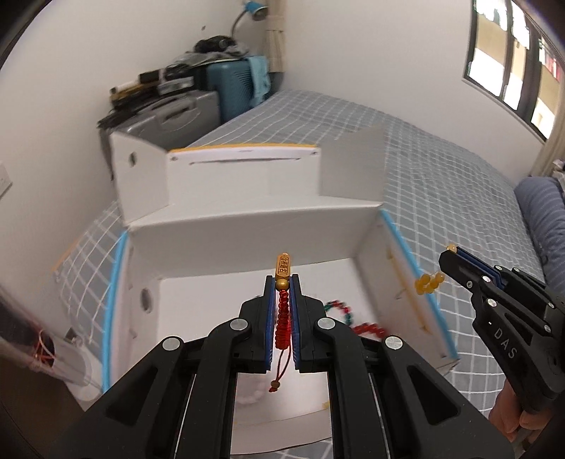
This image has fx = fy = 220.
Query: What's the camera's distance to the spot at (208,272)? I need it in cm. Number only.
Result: 31
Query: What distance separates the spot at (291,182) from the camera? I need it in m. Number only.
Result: 0.47
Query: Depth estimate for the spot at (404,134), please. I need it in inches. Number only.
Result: 32
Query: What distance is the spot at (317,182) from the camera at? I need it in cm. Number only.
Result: 49
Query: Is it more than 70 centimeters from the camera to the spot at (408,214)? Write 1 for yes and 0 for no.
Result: 0
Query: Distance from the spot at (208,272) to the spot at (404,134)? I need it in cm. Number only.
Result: 100
